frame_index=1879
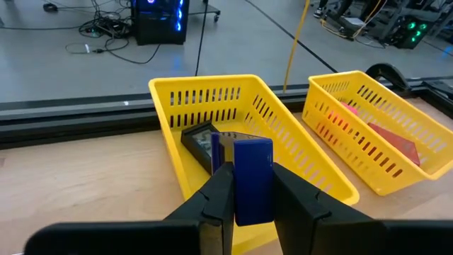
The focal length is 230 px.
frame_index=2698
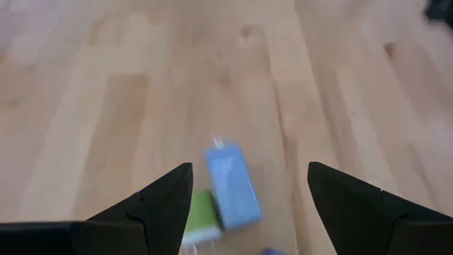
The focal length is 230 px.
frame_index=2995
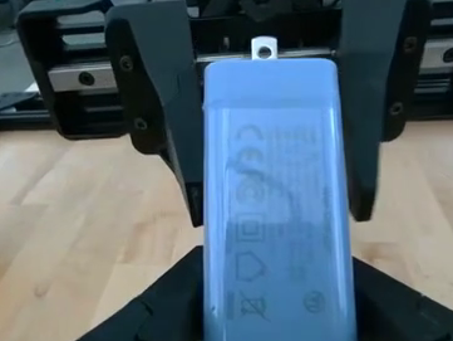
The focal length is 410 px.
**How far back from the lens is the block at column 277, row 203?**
71 mm

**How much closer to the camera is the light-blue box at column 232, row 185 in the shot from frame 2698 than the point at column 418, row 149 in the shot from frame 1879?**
113 mm

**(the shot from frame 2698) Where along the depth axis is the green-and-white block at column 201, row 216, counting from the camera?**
163 mm

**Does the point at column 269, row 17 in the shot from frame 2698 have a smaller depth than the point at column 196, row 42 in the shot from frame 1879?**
Yes

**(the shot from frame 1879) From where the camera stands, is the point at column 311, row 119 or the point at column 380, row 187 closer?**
The point at column 380, row 187

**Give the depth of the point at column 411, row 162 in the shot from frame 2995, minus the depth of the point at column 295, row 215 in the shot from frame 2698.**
226 mm

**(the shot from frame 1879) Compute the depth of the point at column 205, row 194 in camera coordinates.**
73 mm

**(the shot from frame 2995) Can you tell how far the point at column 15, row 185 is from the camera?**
437 mm

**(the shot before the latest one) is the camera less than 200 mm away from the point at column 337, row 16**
No

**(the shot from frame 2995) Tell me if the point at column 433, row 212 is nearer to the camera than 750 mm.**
Yes

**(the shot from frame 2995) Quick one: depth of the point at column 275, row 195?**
71 mm

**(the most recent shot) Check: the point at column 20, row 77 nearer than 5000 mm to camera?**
Yes

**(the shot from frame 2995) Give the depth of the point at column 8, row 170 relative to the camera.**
464 mm

